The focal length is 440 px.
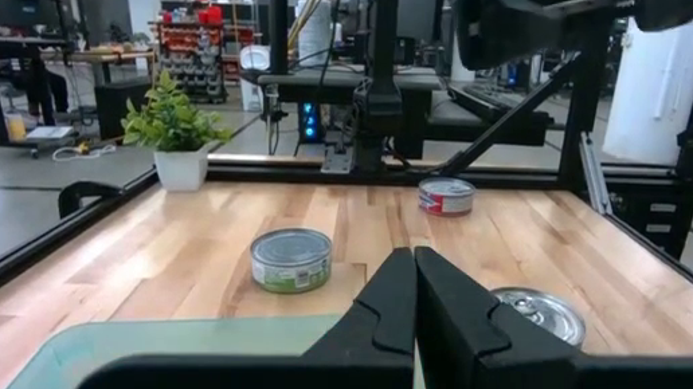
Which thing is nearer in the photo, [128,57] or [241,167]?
[241,167]

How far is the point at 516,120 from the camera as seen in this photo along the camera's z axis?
2.350 ft

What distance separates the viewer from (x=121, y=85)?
4.410 meters

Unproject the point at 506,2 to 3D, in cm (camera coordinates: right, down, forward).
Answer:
(11.8, -14.2, 30.9)

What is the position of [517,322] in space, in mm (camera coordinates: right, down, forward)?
(27, 20, 66)

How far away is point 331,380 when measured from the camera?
35 millimetres

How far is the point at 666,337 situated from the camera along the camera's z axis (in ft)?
1.216

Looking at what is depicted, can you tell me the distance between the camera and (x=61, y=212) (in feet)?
2.079

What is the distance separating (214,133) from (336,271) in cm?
37.4

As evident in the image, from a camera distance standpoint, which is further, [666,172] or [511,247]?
[666,172]

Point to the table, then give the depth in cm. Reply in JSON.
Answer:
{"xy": [391, 231], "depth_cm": 58.4}

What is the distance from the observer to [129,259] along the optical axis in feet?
1.648

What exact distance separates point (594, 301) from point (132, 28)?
557.3 centimetres

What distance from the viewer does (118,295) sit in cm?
43.5

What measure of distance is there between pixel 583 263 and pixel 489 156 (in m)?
0.385

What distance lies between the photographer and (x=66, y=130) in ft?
13.809

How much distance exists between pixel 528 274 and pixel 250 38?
511.2 centimetres

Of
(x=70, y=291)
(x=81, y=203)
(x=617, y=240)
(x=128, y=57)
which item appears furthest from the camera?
(x=128, y=57)
